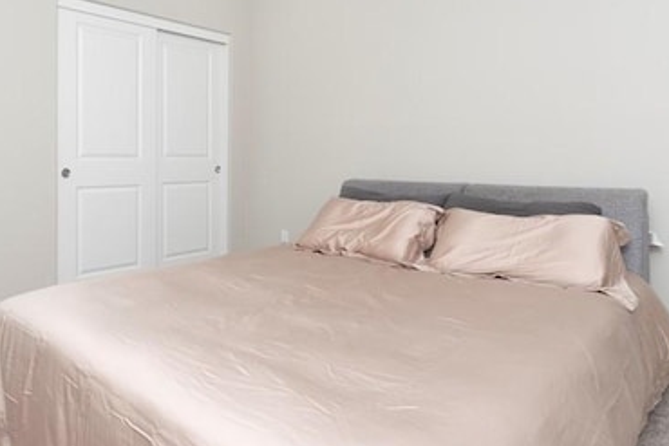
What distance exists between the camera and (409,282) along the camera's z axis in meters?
2.04

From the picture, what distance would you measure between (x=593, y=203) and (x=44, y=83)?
297 centimetres

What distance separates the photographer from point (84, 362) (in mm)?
1150

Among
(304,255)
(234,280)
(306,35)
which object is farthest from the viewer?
(306,35)

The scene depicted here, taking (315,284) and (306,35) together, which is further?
(306,35)

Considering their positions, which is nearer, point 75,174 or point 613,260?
point 613,260

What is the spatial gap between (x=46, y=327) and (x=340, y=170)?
2445 millimetres

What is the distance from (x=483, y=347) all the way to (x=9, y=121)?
265cm

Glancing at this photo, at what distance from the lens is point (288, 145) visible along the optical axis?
380 cm

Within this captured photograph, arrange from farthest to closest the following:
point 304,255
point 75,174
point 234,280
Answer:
point 75,174, point 304,255, point 234,280

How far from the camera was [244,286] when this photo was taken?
1.84m

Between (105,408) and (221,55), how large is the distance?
3.32 meters

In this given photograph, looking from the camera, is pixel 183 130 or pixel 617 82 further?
pixel 183 130

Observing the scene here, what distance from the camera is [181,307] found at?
5.01 ft

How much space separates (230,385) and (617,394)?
1065mm

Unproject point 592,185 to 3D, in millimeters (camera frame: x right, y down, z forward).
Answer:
(1200, -199, 2654)

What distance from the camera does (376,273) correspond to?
2.17 m

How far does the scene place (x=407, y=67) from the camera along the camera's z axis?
10.3 feet

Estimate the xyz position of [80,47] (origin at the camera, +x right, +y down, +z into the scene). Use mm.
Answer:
(-1623, -1118, 2890)

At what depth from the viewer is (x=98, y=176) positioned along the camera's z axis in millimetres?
3104

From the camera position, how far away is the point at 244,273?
2.03 metres

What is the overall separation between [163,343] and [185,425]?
354 mm

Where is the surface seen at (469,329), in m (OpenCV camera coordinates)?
(0.36, 0.29, 1.51)
